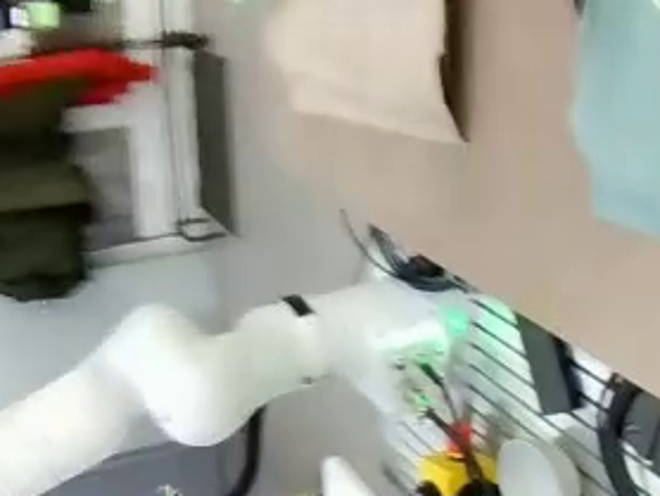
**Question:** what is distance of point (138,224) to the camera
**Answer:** It's roughly 4.319 m from the lens.

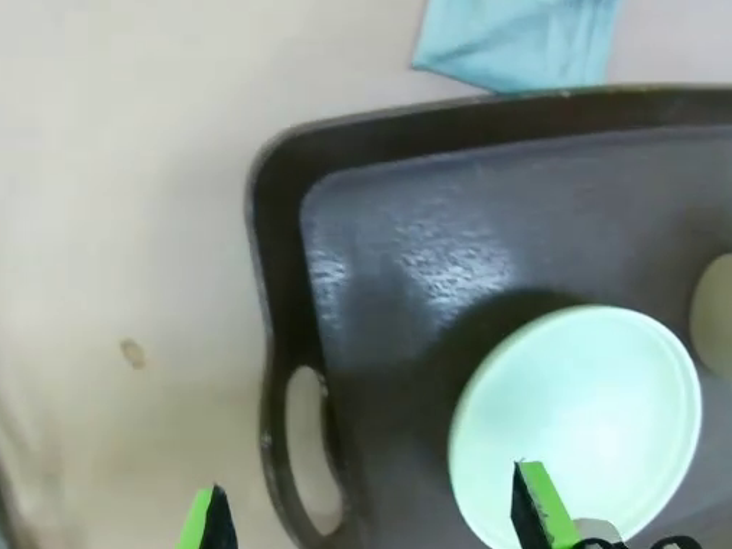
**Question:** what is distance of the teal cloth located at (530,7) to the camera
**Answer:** It's roughly 0.231 m from the lens.

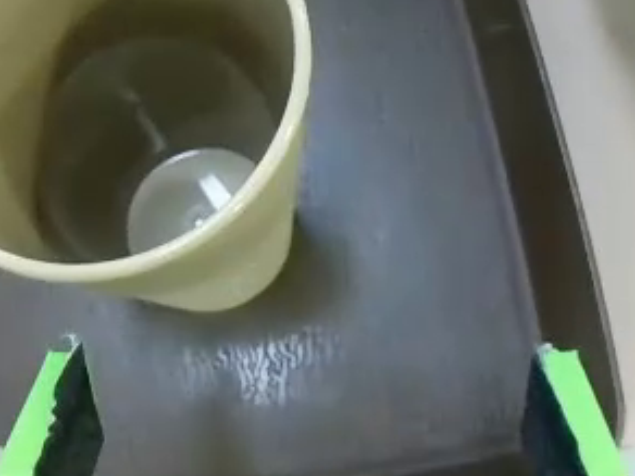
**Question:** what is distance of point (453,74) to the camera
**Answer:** It's roughly 0.311 m from the lens.

